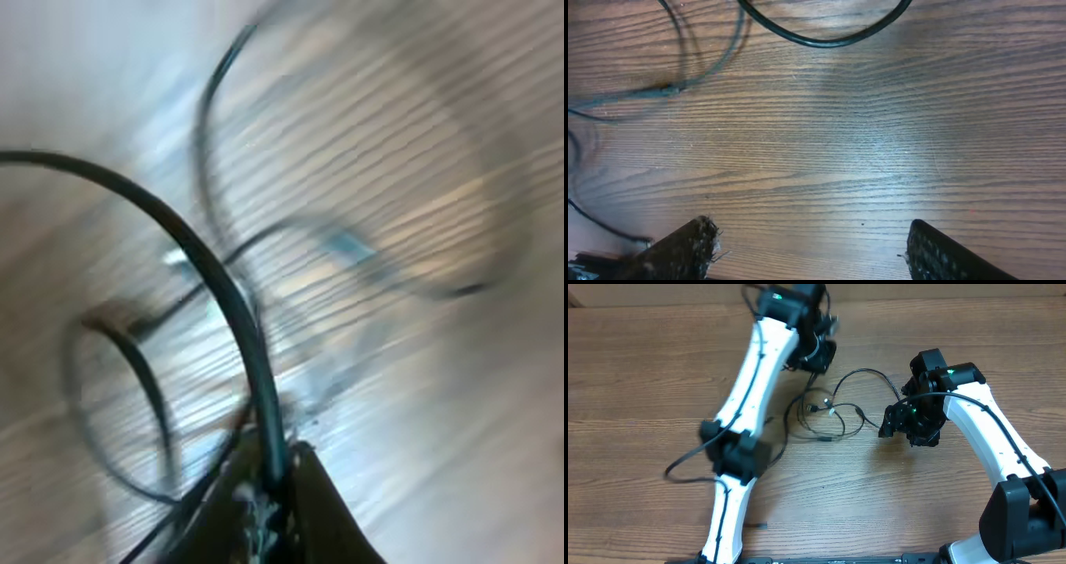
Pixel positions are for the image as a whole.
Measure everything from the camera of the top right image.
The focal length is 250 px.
**Question:** Does the plug at pixel <665, 92> lie on the left-hand or right-hand side of the gripper?
**Answer:** left

**Question:** How deep is the plug at pixel <665, 92> relative to the fingertips, in the gripper's pointing direction? Give it in centimeters. Roughly is fine.
**Answer:** approximately 14 cm

